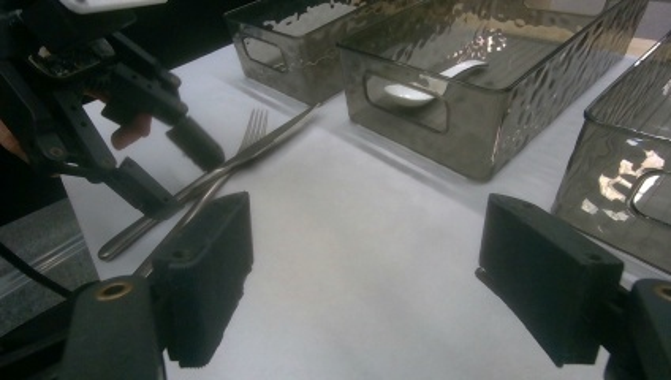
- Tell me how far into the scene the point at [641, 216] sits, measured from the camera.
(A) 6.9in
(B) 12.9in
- (A)
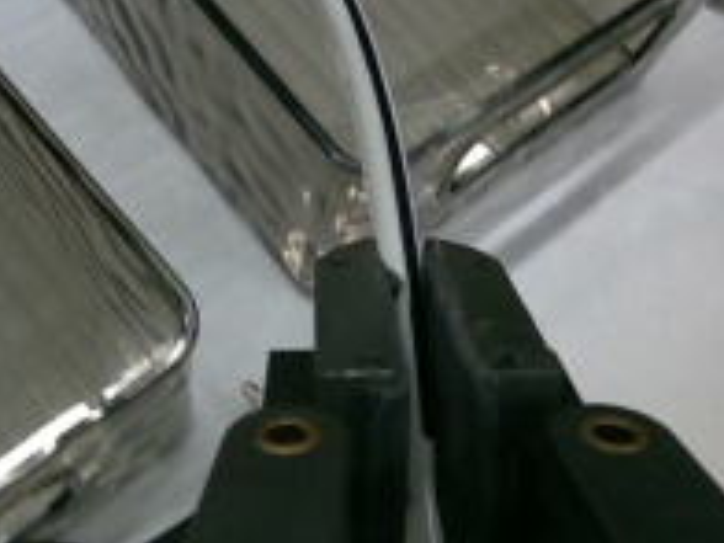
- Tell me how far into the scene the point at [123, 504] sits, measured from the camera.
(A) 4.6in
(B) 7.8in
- (B)
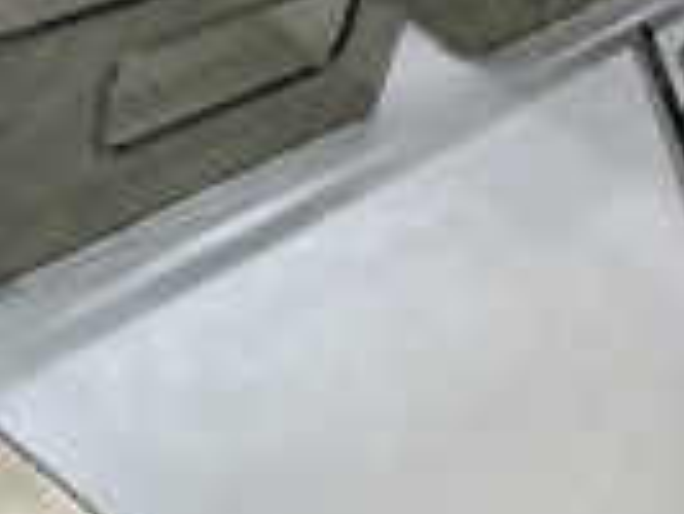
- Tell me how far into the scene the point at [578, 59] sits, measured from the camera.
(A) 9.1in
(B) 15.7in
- (B)
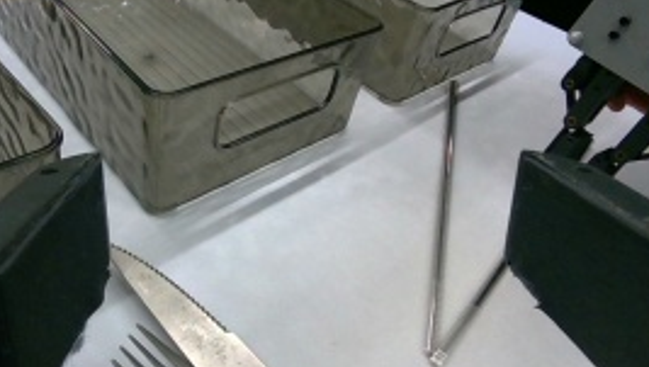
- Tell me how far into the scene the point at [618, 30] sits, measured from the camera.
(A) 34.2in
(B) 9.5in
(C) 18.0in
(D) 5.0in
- (B)
